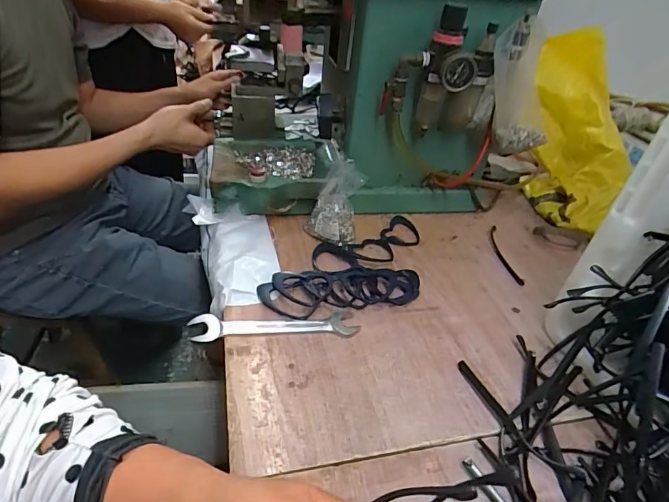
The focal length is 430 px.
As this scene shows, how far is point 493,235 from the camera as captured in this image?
26.48 inches

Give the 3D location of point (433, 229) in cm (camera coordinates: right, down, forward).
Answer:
(15.0, -3.3, 66.4)

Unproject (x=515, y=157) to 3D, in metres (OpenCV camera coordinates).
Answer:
(0.360, -0.186, 0.868)

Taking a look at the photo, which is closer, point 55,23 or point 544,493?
point 544,493

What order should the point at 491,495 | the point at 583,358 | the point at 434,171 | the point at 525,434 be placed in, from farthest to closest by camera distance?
the point at 434,171 > the point at 583,358 > the point at 525,434 > the point at 491,495

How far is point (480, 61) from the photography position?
529 mm

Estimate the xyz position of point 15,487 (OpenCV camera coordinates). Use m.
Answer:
(-0.183, 0.135, 0.246)

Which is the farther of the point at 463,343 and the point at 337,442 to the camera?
the point at 463,343

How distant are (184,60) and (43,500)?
1749mm

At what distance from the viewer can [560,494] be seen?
361 millimetres

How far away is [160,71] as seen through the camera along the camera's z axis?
3.494 feet

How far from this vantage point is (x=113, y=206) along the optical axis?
0.856 meters

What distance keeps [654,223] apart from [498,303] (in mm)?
196

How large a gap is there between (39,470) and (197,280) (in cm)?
54.7

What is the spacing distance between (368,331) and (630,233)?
0.887ft

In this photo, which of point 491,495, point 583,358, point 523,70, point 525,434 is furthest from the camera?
point 523,70

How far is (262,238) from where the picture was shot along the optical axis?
0.598 metres

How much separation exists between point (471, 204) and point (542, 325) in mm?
256

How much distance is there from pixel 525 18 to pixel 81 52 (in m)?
0.791

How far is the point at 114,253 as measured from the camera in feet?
2.505

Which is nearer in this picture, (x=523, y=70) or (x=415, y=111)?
(x=523, y=70)

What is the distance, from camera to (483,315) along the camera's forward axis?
524mm

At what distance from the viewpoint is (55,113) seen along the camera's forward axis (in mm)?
724
